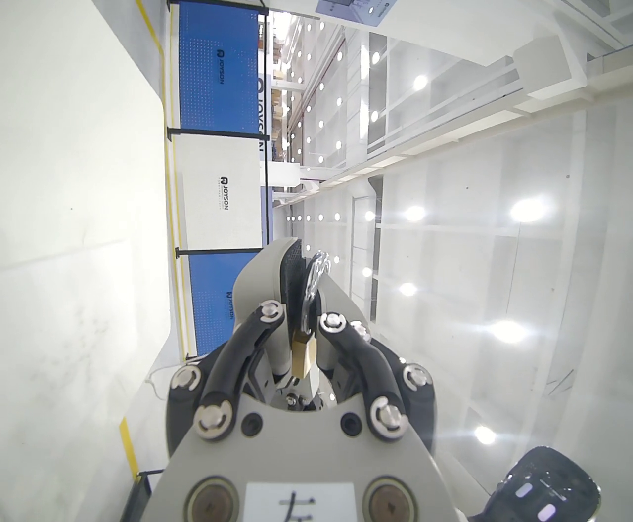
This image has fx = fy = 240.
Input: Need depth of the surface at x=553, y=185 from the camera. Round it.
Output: 359 cm
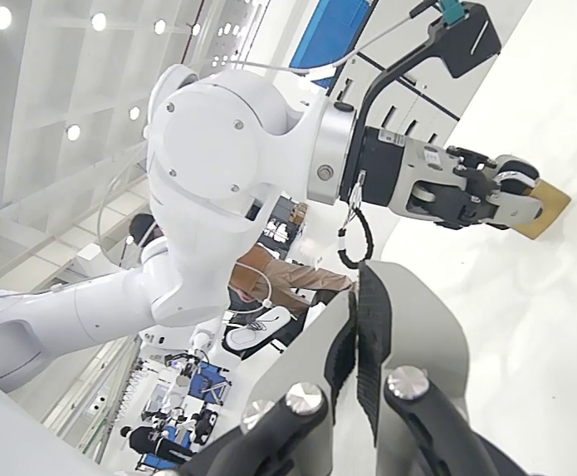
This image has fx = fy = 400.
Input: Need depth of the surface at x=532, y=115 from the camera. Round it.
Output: 40 cm
